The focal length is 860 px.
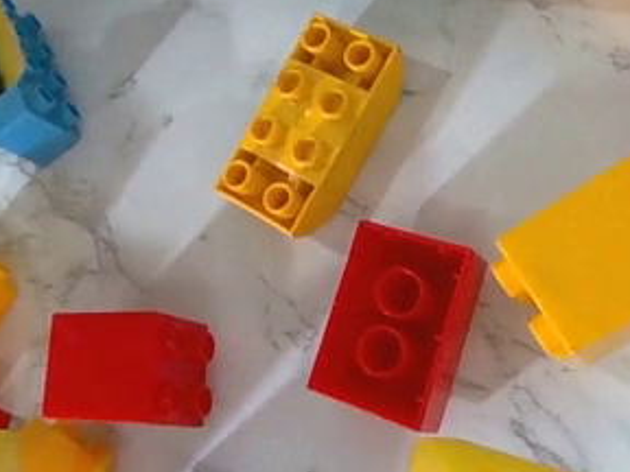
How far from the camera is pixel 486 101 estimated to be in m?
0.257

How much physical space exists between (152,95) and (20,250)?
3.00 inches

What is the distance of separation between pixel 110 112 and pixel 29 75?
0.106ft

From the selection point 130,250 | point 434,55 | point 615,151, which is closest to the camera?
point 615,151

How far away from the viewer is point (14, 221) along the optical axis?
1.039 feet

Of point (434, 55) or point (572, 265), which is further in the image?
point (434, 55)

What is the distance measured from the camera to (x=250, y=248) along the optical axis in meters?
0.276

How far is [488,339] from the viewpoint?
9.57 inches

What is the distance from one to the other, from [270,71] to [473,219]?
0.086 m

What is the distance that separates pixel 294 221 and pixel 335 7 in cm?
7.9

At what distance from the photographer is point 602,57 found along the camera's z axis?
0.811 ft

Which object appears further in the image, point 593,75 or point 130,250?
point 130,250

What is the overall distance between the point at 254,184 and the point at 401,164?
45mm

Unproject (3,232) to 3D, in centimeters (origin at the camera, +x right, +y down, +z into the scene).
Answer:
(-11.8, -0.1, 31.8)

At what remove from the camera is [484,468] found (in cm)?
8.6

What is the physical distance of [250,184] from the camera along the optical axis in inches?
10.09

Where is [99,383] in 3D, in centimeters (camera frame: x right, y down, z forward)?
(-6.3, 4.3, 25.0)

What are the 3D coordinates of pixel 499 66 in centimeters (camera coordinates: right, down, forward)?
(5.4, -5.0, 25.8)

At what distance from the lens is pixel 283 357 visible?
0.867 feet

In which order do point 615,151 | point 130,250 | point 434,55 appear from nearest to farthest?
point 615,151 → point 434,55 → point 130,250

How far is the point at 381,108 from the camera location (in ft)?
0.852

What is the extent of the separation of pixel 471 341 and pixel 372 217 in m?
0.046
